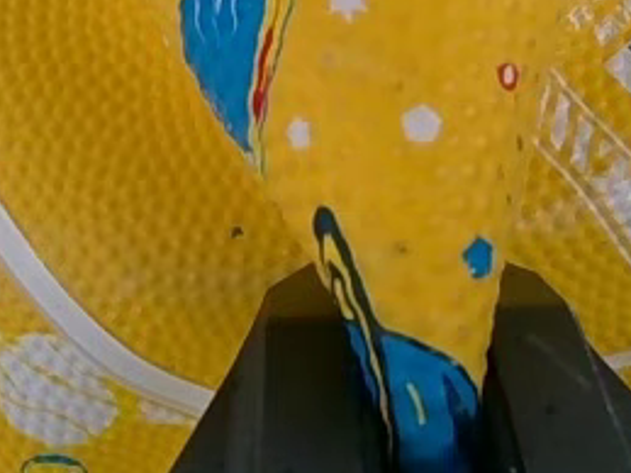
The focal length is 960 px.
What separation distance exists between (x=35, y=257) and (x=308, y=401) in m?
0.053

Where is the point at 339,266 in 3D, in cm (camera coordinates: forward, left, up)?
(6.7, -0.2, -0.2)

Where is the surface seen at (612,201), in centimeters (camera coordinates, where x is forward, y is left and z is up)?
(10.5, -3.3, 0.4)

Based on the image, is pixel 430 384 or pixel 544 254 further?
pixel 544 254

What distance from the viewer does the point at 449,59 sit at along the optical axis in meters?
0.064

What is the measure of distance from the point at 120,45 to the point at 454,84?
49 mm

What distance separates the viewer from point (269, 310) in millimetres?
75

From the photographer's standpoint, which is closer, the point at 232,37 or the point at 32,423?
the point at 232,37

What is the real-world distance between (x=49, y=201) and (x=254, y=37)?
1.73 inches

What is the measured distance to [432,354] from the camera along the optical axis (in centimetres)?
6.6

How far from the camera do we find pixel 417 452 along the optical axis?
6.7 cm

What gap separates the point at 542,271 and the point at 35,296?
57 mm

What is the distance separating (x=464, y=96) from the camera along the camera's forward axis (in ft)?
0.212

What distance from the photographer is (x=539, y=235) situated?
10.4cm

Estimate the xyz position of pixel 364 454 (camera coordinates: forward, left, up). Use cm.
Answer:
(6.4, -0.3, -1.4)

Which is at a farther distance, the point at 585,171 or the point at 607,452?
the point at 585,171

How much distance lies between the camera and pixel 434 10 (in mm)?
65

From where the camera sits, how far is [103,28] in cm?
10.2

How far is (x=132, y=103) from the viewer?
0.102 metres

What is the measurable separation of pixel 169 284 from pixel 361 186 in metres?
0.044
